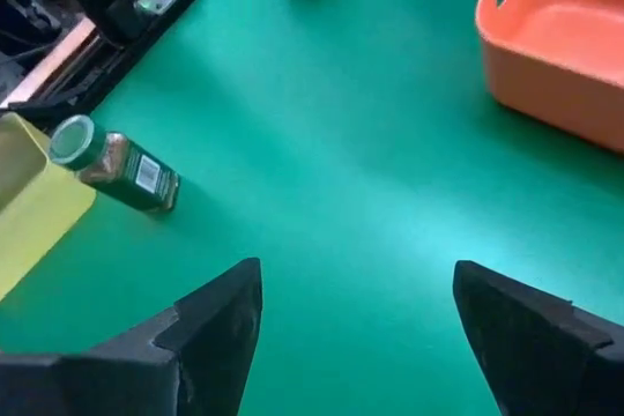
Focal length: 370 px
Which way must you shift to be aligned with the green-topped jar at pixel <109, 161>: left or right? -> left
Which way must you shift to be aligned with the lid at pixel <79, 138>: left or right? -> left
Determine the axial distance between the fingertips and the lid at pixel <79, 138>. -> 19.4 cm
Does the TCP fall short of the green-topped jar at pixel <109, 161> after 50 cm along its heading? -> no
